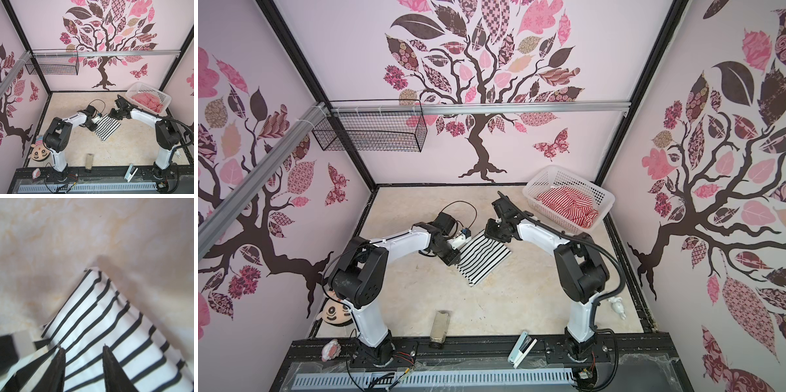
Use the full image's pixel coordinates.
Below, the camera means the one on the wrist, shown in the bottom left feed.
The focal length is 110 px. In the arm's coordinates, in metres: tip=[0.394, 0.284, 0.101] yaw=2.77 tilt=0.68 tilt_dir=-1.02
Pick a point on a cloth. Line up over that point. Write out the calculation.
Cloth: pixel (109, 325)
Where the gripper would land: (109, 325)
Gap right in the picture ≈ 0.000 m
Gap up in the picture ≈ 0.000 m
Picture right, in the arm's axes = (cos(yaw), sin(yaw)) = (cos(2.77), sin(2.77)) = (-0.932, 0.363)
Picture up, in the arm's axes = (-sin(yaw), cos(yaw)) = (-0.363, -0.932)
Move = gap right · picture right + gap up · picture up = 0.000 · (-0.932, 0.363) + 0.000 · (-0.363, -0.932) = (0.000, 0.000) m
New position = tip + move = (0.394, 0.284) + (0.000, 0.000) = (0.394, 0.284) m
Distance to move = √(0.000² + 0.000²) = 0.000 m
Lined up already (within 0.02 m)? 0.000 < 0.02, so yes
